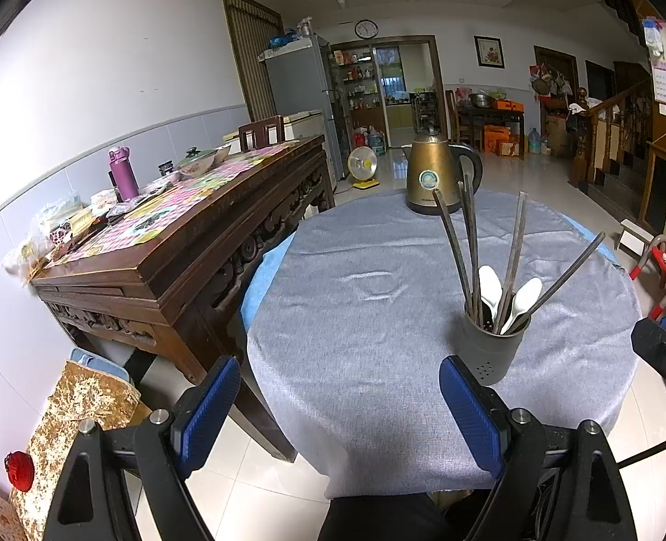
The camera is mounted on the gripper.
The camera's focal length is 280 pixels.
[request] What distance is the surface at (420, 90) from the camera at?
[reply] It's about 4.030 m away.
[request] Of the two, the surface at (498, 350) and the surface at (432, 66), which is closest to the camera?
[reply] The surface at (498, 350) is in front.
[request] Need depth of the surface at (298, 391) from the camera.
[reply] 0.350 m or so.
[request] In this picture, how far from the camera is the surface at (225, 509)?
[reply] The surface at (225, 509) sits about 0.619 m away.
[request] How far away does the surface at (185, 188) sit from the point where this was shot?
[reply] Depth: 0.688 m.
[request] camera to the surface at (474, 126) distance pls
[reply] About 3.584 m.
